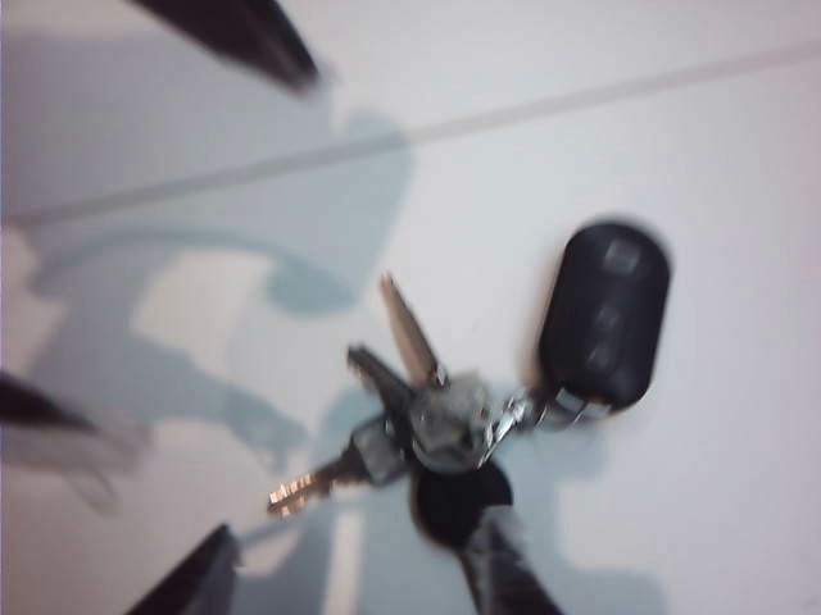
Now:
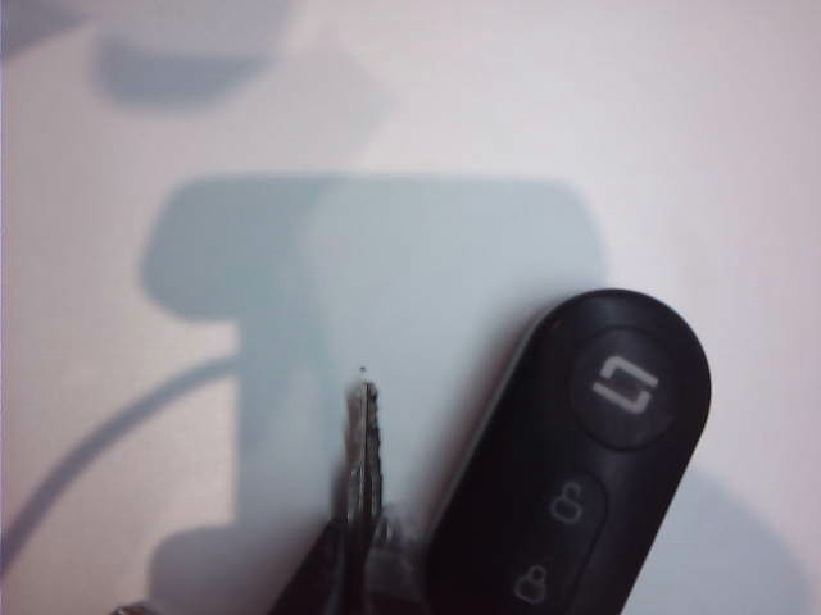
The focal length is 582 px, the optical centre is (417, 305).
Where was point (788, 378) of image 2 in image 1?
[710, 315]
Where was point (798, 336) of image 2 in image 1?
[708, 292]
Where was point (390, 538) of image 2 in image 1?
on the gripper
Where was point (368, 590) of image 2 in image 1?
on the gripper
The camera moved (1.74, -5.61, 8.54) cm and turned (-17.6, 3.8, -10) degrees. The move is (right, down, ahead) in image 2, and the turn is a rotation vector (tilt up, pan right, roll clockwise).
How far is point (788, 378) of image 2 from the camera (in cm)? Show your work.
In image 1: (710, 315)
Lens distortion: small
Without the rotation = (710, 315) rotated by (17.6, -3.8, 10) degrees = (680, 183)
Shift in y = 183 - 378 = -195 px
Pixels from centre = 183 - 305 = -122 px
Depth = (focal length * move down - pixels from centre * move ahead) / shift = (582 * (-5.61) - (-122) * 8.54) / (-195) = (-3265.02 - (-1041.88)) / (-195) = -2223.14 / (-195) = 11.4 cm
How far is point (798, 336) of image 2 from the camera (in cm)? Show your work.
In image 1: (708, 292)
Lens distortion: small
Without the rotation = (708, 292) rotated by (17.6, -3.8, 10) degrees = (686, 160)
Shift in y = 160 - 336 = -176 px
Pixels from centre = 160 - 305 = -145 px
Depth = (focal length * move down - pixels from centre * move ahead) / shift = (582 * (-5.61) - (-145) * 8.54) / (-176) = (-3265.02 - (-1238.3)) / (-176) = -2026.72 / (-176) = 11.5 cm
